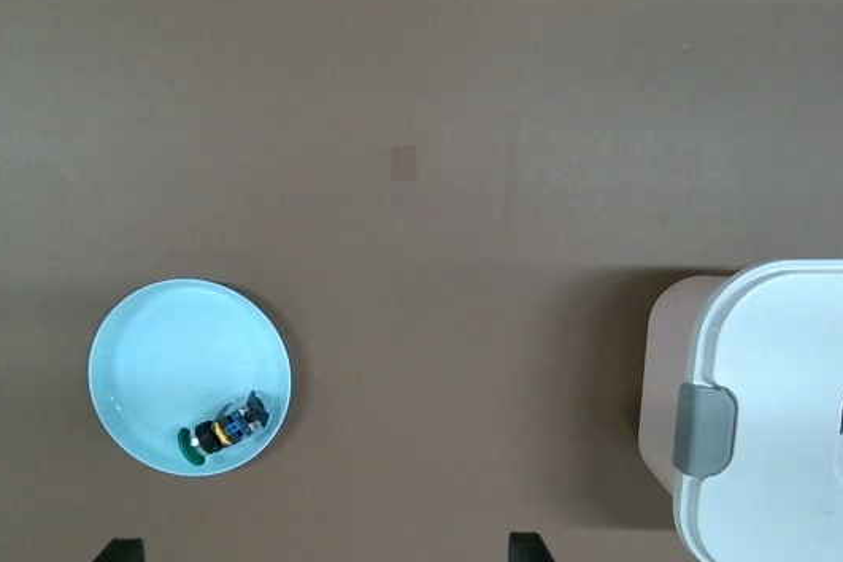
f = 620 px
the blue plate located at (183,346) lateral position vs fingertips ... 16.1 centimetres left
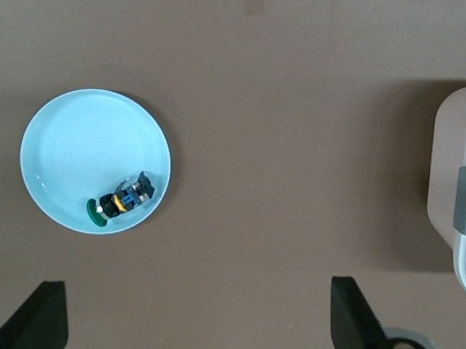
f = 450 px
the blue plate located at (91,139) lateral position vs fingertips ... 16.1 centimetres left
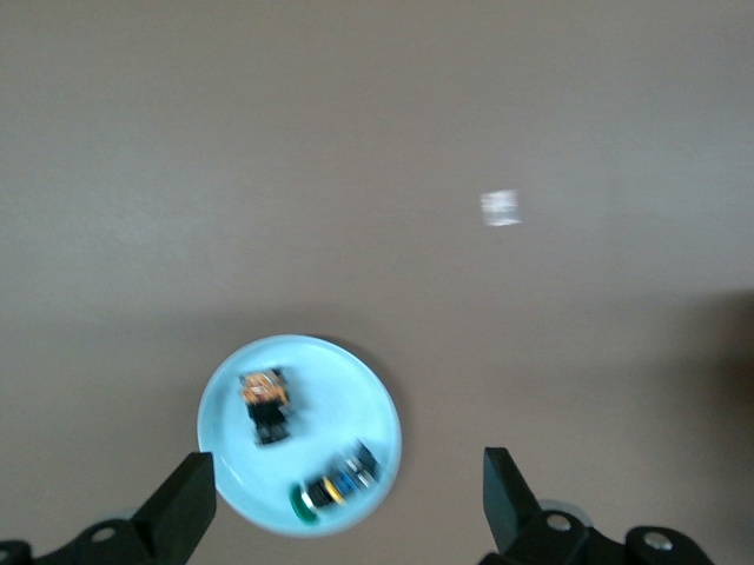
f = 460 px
the blue plate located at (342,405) lateral position vs fingertips ... 2.7 centimetres left
